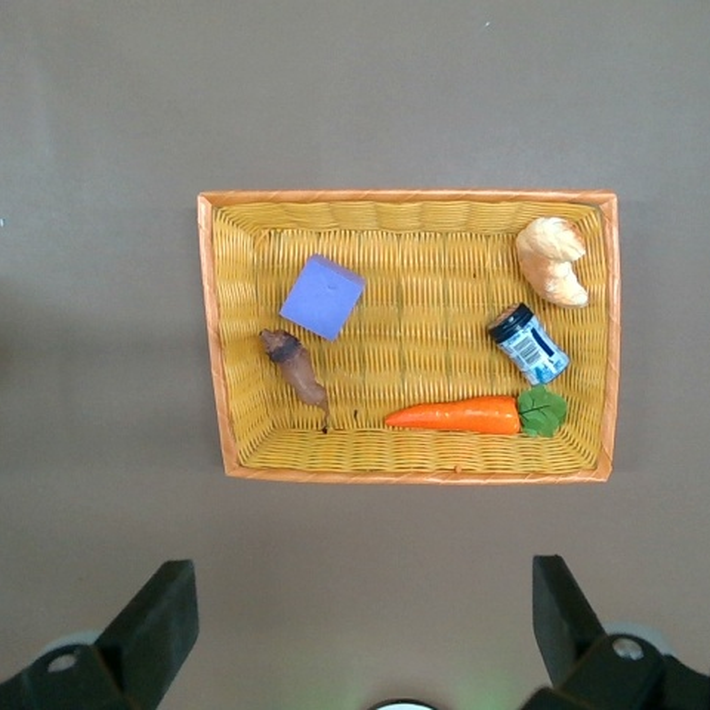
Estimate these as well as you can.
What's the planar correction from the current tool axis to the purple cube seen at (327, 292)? left by 2.3 inches; up by 3.0 inches
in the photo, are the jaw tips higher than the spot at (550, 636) yes
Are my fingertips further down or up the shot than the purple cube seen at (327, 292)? down
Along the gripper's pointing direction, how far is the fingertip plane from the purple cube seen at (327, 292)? 15.6 inches
